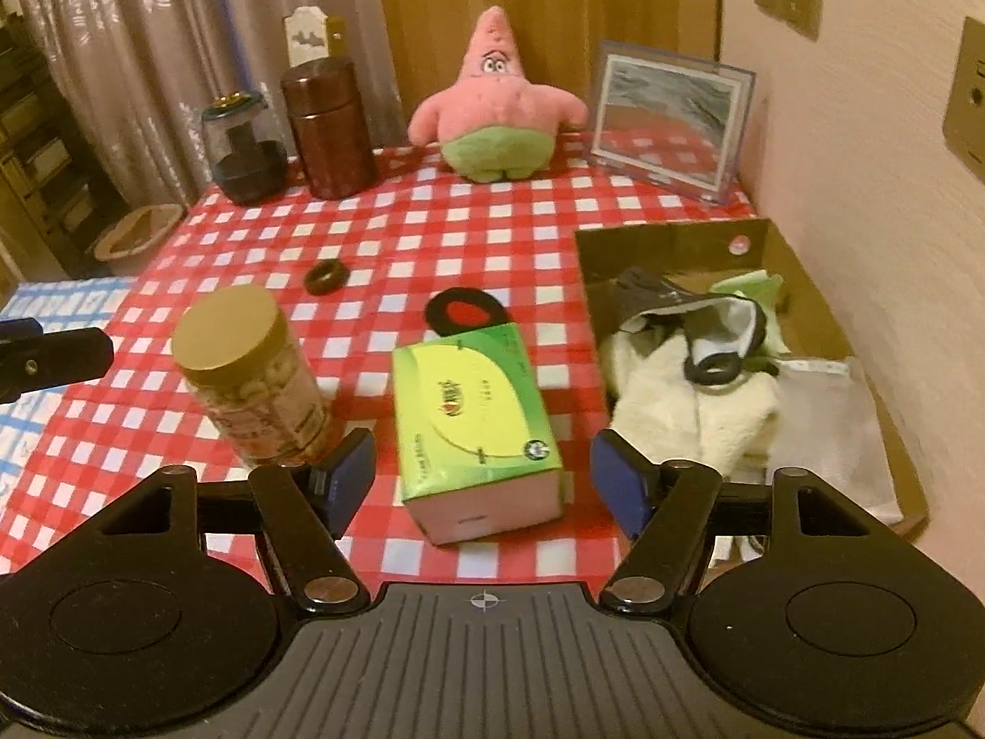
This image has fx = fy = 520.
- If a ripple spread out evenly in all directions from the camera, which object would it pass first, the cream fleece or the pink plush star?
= the cream fleece
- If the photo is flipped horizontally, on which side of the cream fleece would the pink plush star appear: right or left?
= right
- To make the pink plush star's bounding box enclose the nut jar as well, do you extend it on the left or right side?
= left
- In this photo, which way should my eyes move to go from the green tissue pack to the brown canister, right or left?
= left
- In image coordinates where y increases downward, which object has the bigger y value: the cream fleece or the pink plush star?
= the cream fleece
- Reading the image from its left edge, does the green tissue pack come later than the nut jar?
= yes
